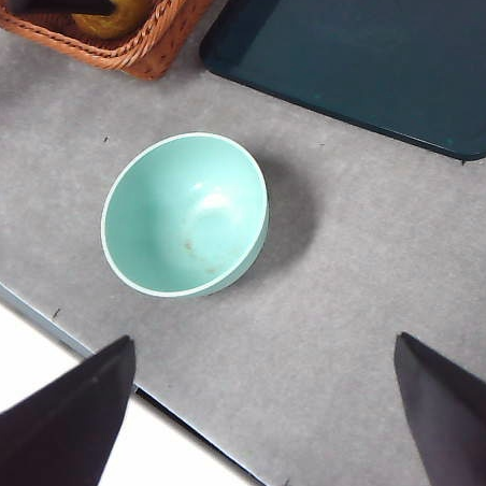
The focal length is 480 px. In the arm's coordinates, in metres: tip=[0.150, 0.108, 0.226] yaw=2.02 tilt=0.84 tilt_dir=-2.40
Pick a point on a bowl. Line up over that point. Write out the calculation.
Bowl: pixel (186, 216)
Going straight down, the gripper lands at: (362, 413)
Gap right in the image ~ -0.125 m
Gap up in the image ~ 0.144 m
Image right, in the arm's axes = (cos(yaw), sin(yaw)) = (cos(2.02), sin(2.02)) = (-0.434, 0.901)
Image up, in the arm's axes = (-sin(yaw), cos(yaw)) = (-0.901, -0.434)
Move = gap right * image right + gap up * image up = -0.125 * (-0.434, 0.901) + 0.144 * (-0.901, -0.434) = (-0.075, -0.175) m
Goal = tip + move = (0.150, 0.108) + (-0.075, -0.175) = (0.075, -0.067) m
Length of the move = sqrt((-0.075)**2 + (-0.175)**2) = 0.190 m
Lined up already (within 0.02 m)? 0.190 >= 0.02, so no
